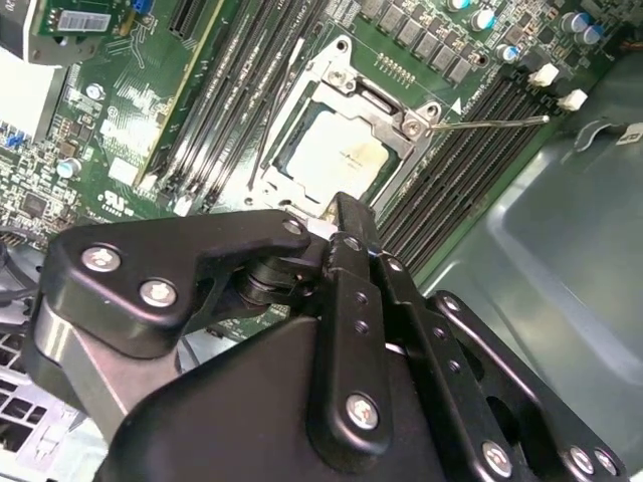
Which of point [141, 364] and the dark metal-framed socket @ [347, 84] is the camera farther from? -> The dark metal-framed socket @ [347, 84].
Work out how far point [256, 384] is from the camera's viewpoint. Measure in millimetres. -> Roughly 67 millimetres.
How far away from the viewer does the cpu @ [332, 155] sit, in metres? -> 0.210 metres.
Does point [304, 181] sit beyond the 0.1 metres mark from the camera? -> Yes.
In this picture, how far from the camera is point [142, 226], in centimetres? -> Close to 8.2 centimetres.
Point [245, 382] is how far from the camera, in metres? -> About 0.066 metres.
